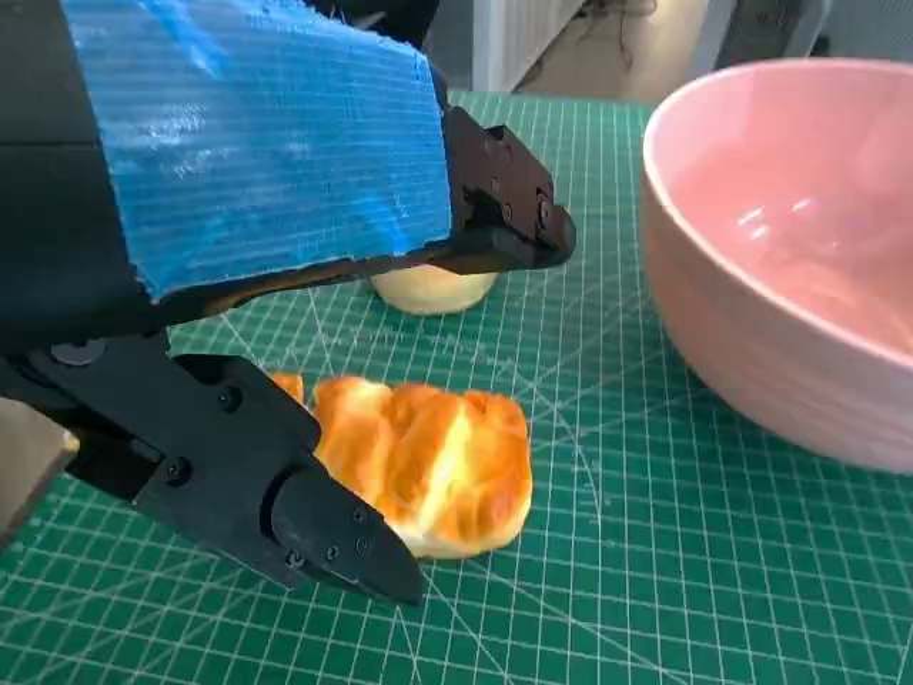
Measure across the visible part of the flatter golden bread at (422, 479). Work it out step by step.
Real size ≈ 5.6 cm
Edges: (422, 384), (422, 558)
Apparent size = 558 − 384 = 174 px
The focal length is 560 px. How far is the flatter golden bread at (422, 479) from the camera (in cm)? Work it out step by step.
Distance = focal length × real size / apparent size = 560 × 5.6 / 174 = 18.0 cm
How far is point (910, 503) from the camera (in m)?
0.214
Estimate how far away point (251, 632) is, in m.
0.183
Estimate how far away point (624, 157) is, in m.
0.382
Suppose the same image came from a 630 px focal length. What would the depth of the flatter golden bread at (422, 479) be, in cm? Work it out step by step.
Distance = focal length × real size / apparent size = 630 × 5.6 / 174 = 20.3 cm
